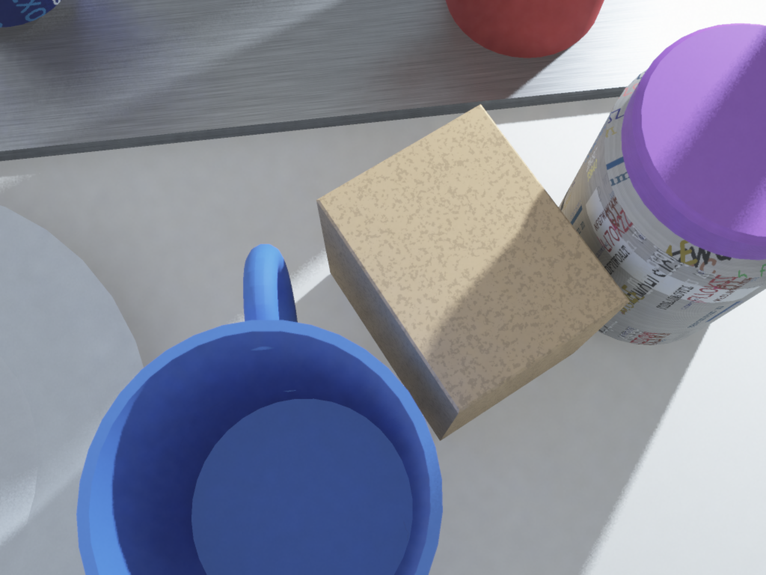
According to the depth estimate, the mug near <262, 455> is 31 cm from the camera.
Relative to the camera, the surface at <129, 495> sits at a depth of 23 cm.
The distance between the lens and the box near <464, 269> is 25 cm.
